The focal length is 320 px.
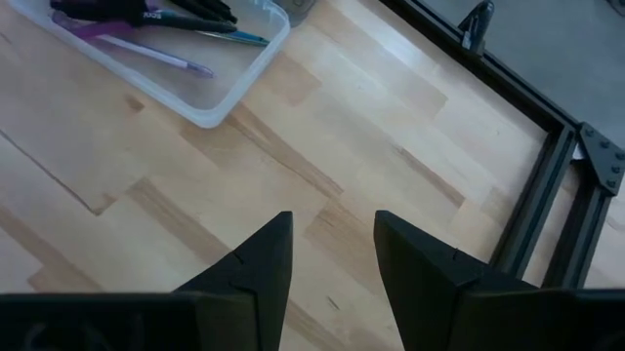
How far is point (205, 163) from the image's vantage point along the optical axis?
0.871 ft

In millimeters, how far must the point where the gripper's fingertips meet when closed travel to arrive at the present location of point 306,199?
166

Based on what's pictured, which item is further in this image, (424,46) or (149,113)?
(424,46)

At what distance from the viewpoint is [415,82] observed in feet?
1.123

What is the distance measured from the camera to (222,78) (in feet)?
0.959

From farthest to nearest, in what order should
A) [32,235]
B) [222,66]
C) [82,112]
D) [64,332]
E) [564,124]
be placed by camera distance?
[564,124], [222,66], [82,112], [32,235], [64,332]

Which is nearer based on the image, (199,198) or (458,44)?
(199,198)

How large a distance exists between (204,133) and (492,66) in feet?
1.031

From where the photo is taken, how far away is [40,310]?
32 mm

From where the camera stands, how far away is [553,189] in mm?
314

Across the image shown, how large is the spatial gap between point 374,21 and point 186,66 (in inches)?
8.36

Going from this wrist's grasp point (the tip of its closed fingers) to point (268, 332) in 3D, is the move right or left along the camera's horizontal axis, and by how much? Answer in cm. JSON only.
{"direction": "left", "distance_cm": 2.0}

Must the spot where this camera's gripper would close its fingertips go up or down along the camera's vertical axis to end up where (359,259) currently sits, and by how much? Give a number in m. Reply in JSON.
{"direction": "down", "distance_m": 0.054}

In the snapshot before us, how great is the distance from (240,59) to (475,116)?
25.4 cm

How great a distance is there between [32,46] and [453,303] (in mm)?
359

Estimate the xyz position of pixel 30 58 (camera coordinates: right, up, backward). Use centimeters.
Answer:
(-23.4, 9.7, -26.2)

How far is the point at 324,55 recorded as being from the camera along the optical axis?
0.328m

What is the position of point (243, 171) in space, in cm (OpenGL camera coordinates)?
(-5.8, 0.3, -27.0)

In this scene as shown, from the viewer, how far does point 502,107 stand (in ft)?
1.174

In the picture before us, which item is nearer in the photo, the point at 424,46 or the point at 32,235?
the point at 32,235

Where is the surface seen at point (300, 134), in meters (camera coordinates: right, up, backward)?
(-0.011, 0.037, -0.293)

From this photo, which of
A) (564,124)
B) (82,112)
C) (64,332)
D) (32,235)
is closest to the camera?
(64,332)

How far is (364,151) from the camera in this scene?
0.989 ft

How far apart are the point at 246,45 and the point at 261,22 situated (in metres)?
0.032

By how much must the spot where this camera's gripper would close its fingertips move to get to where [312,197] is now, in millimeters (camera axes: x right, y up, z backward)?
(-10, -2, -167)

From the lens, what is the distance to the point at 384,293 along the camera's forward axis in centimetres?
26.2

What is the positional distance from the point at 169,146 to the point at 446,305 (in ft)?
0.826
